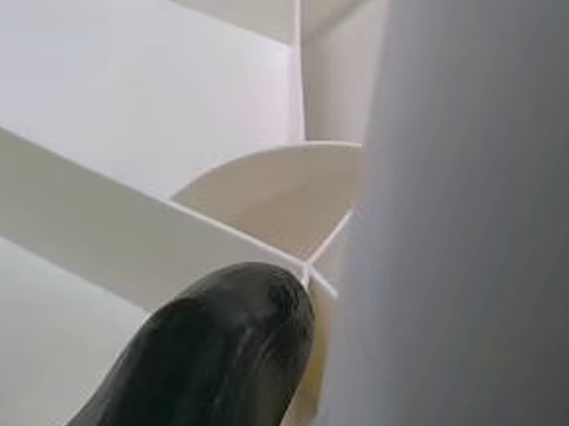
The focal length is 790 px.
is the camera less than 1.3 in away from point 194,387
no
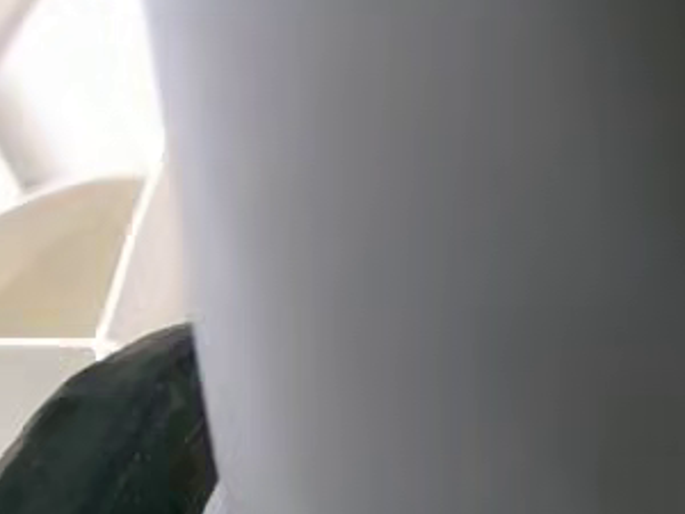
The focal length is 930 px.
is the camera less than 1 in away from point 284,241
no
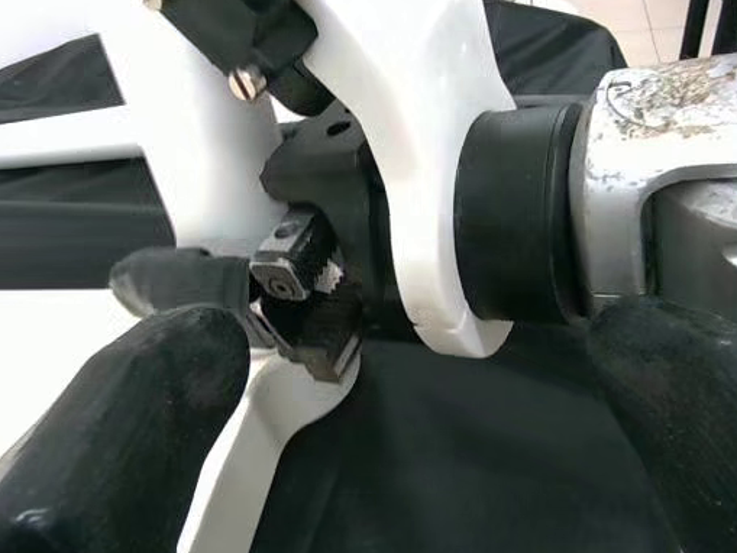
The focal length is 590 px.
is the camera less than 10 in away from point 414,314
yes
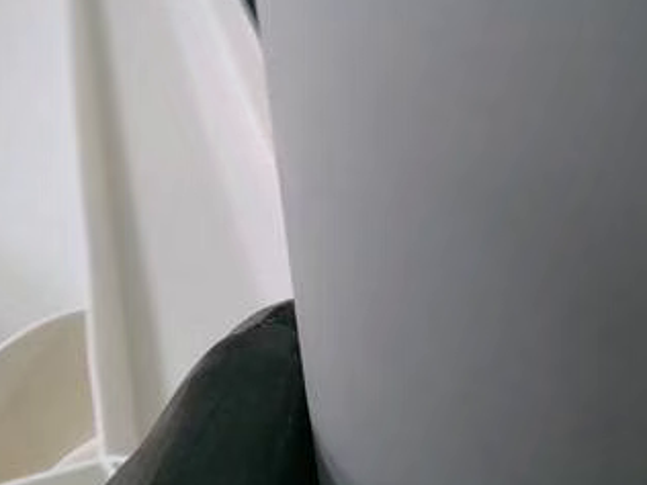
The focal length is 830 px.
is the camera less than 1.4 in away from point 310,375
no
